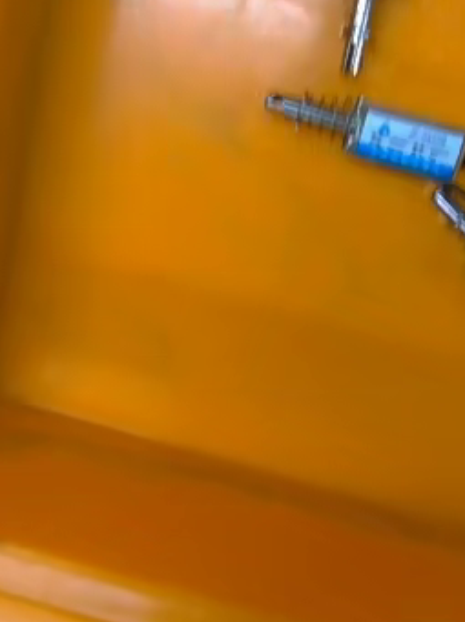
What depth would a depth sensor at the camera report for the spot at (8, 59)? The distance between the lens and the spot at (8, 59) is 18.7 cm.
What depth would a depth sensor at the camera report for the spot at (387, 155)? The distance between the lens and the spot at (387, 155) is 18.7 cm.
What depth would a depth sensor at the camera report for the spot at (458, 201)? The distance between the lens and the spot at (458, 201) is 20.0 cm.
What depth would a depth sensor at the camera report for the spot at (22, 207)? The distance between the lens and the spot at (22, 207) is 21.6 cm.
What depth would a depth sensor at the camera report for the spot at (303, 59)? The distance between the lens and the spot at (303, 59) is 19.8 cm.
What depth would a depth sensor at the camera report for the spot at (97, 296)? The distance between the lens and the spot at (97, 296) is 22.0 cm.
